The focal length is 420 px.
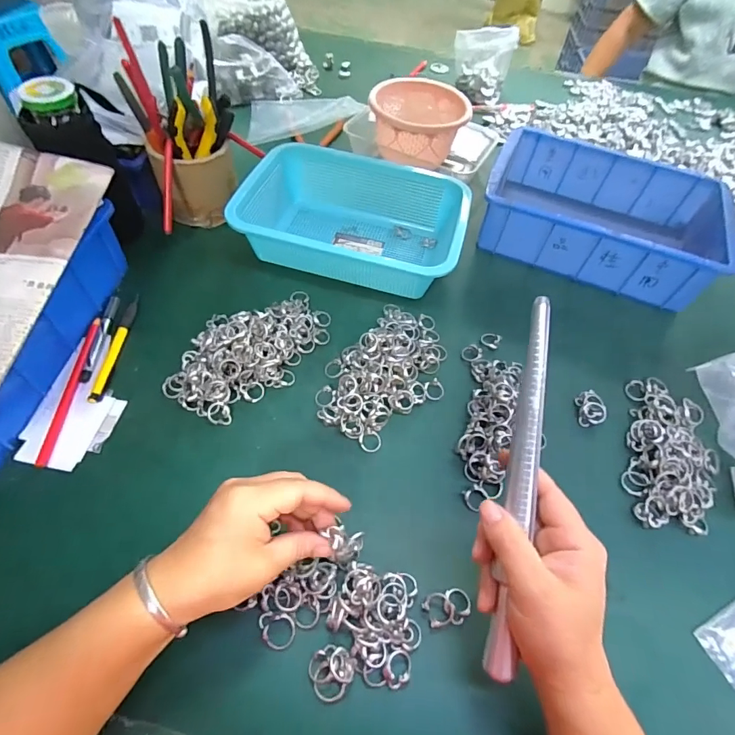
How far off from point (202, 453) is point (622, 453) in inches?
16.11

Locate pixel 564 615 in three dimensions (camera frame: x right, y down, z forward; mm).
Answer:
(109, 137, 233)

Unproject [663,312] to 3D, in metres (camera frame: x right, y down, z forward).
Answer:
(0.391, -0.073, 0.555)

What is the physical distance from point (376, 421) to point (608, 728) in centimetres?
26.4

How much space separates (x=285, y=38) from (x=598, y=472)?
888mm

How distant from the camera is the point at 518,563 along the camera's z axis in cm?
24.3

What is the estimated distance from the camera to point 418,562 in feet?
1.141

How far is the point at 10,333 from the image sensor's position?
332 mm

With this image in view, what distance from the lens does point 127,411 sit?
1.347ft

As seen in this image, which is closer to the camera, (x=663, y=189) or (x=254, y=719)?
(x=254, y=719)

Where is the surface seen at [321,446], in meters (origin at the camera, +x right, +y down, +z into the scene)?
(-0.044, 0.075, 0.402)

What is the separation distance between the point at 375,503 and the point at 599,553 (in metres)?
0.182

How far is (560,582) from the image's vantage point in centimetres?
24.1

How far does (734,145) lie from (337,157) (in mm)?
748

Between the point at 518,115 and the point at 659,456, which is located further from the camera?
the point at 518,115

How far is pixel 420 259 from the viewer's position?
55.5 centimetres

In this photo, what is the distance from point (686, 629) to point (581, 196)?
58.1 centimetres

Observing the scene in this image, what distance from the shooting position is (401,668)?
11.90 inches

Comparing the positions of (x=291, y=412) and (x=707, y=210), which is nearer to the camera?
(x=291, y=412)

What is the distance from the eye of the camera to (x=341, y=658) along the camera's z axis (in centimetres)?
30.2

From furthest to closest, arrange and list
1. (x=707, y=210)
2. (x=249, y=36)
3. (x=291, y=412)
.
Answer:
(x=249, y=36) → (x=707, y=210) → (x=291, y=412)

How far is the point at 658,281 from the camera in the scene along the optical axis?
51.7 cm

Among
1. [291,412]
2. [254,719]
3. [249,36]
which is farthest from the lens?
[249,36]
